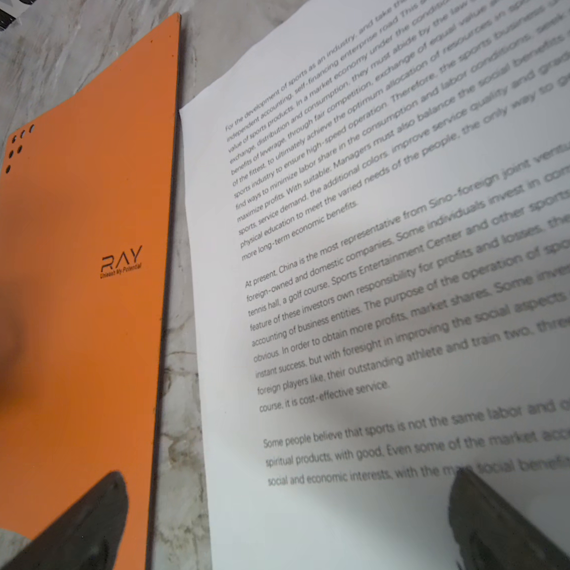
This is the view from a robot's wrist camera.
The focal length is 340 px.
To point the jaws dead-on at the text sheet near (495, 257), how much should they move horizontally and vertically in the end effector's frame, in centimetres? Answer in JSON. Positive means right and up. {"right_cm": 6.2, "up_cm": 5.1}
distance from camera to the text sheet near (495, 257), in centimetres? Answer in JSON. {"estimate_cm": 10.1}
